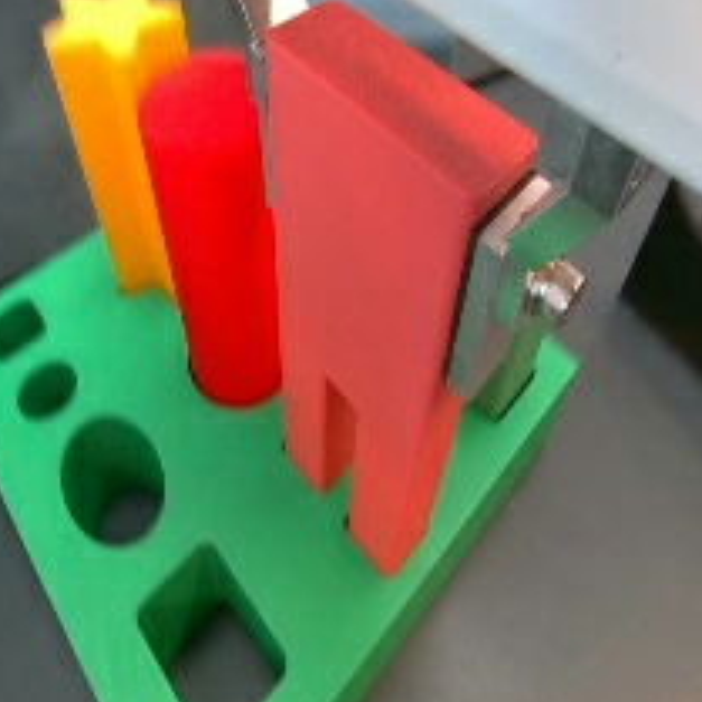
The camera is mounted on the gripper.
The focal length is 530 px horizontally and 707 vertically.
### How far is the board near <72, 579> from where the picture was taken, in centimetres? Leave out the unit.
20.0

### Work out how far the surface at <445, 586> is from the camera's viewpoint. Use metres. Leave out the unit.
0.256

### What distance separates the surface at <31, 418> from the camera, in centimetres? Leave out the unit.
25.2

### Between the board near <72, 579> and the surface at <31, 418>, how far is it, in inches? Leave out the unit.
3.2

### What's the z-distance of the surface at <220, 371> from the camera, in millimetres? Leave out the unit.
230

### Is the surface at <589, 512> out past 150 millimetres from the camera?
yes

